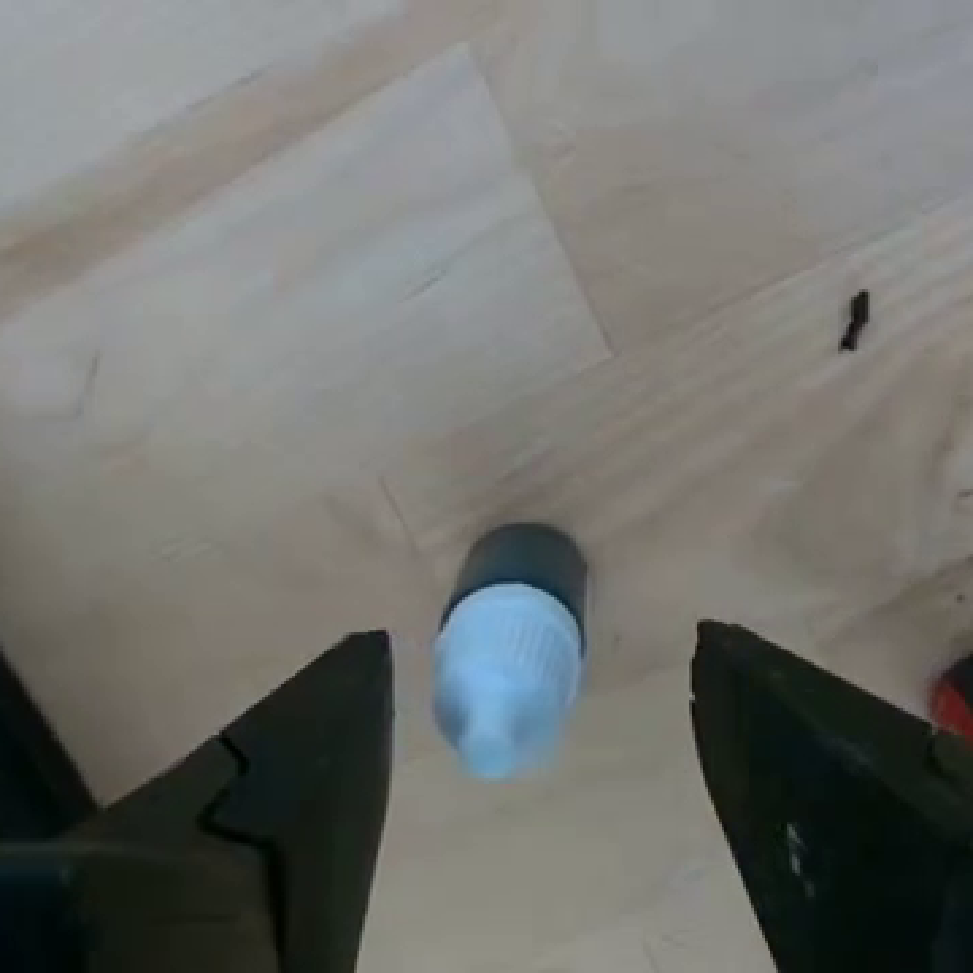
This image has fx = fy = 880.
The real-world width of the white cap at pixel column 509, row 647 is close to 2 centimeters.
